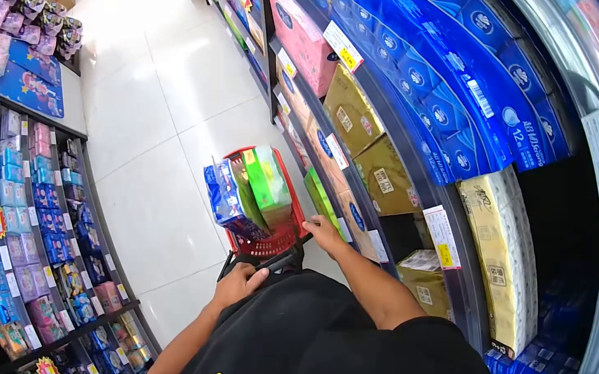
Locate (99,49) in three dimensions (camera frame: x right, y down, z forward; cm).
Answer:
(-160.0, -121.4, 141.3)

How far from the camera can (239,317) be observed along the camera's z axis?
35.1 centimetres

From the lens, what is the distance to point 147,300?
1.411m

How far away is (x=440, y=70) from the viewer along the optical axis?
0.212 metres

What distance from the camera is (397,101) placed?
0.326m

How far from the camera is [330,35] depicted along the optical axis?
1.238 feet

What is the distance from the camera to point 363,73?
0.365 metres

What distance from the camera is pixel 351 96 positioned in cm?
45.7

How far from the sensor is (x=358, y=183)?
2.092 ft

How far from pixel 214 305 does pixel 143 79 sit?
1.578 meters

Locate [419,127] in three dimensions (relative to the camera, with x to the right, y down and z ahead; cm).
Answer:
(16.4, -8.0, 31.1)

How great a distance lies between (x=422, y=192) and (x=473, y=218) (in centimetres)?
9.1

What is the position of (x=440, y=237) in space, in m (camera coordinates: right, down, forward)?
(0.213, 0.069, 0.333)

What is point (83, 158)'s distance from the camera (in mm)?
1257

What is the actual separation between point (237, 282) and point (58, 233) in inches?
41.57

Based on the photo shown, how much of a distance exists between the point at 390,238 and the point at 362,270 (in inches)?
18.58
